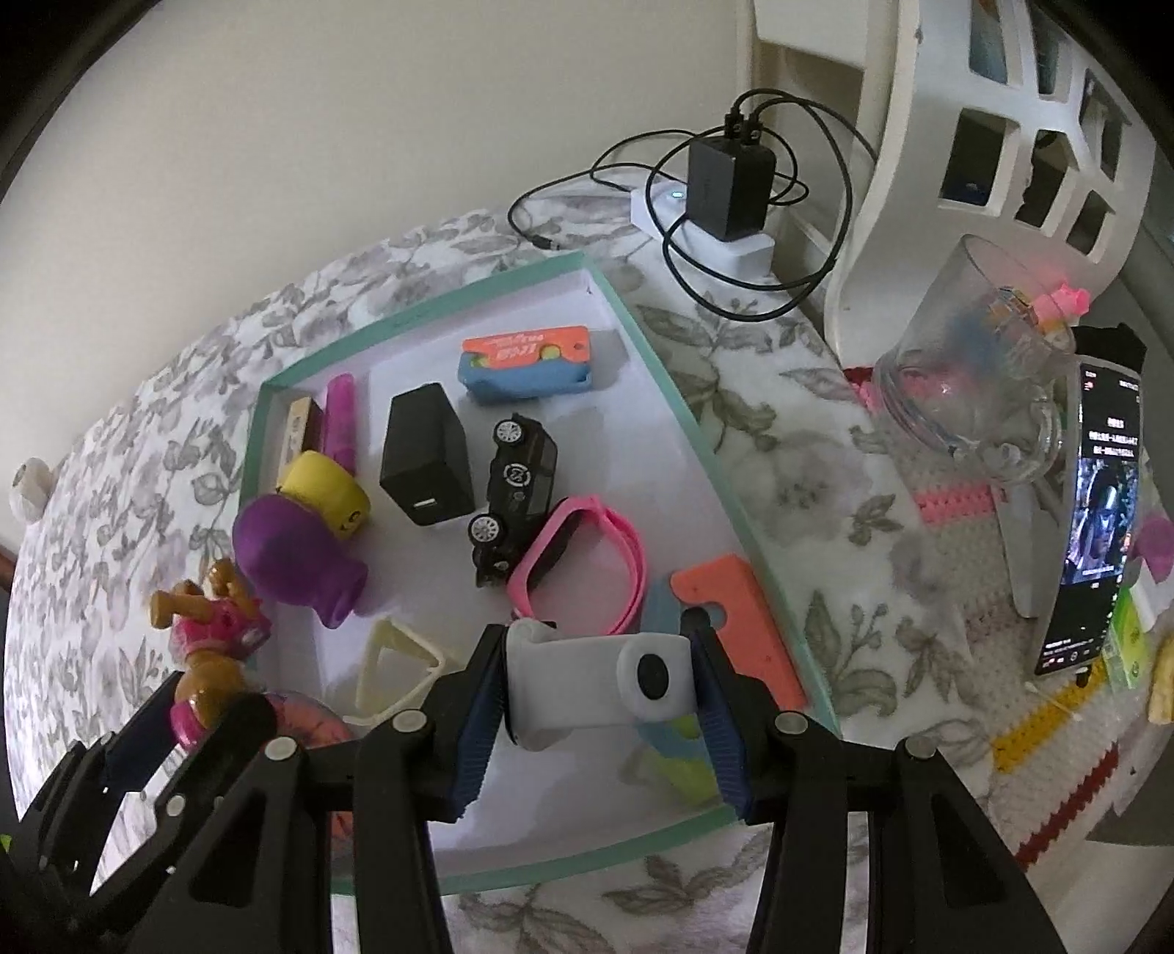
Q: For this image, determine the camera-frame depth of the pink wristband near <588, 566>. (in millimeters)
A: 184 mm
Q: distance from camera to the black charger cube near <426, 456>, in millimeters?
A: 166 mm
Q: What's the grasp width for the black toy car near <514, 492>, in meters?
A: 0.026 m
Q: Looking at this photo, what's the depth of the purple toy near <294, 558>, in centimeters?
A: 15.1 cm
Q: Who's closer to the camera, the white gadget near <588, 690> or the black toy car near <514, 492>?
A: the white gadget
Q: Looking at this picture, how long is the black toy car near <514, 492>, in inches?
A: 2.7 in
